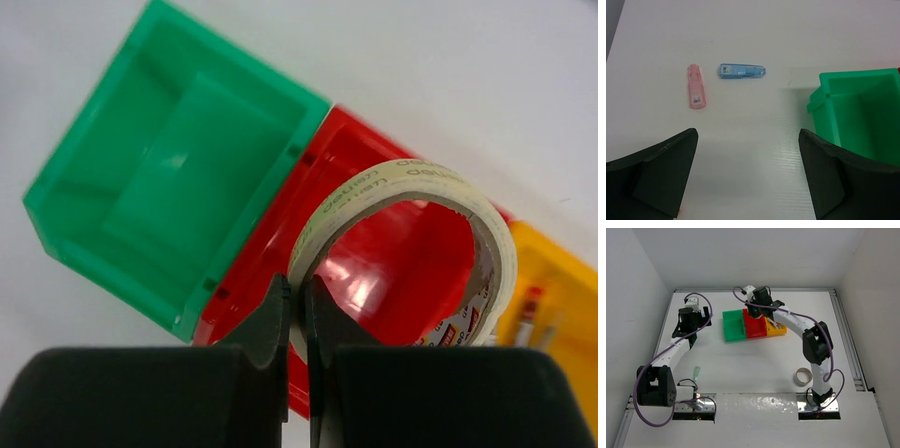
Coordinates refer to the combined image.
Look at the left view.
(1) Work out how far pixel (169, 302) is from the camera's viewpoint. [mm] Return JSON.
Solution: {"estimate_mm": 241}
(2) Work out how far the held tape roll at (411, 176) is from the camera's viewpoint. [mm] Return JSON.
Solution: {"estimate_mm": 112}
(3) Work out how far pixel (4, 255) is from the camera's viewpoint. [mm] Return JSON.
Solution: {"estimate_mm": 280}
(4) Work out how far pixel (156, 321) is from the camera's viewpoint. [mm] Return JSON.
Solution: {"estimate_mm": 241}
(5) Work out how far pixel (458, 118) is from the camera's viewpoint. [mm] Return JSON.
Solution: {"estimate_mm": 280}
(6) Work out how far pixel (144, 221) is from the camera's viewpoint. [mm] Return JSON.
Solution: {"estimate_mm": 279}
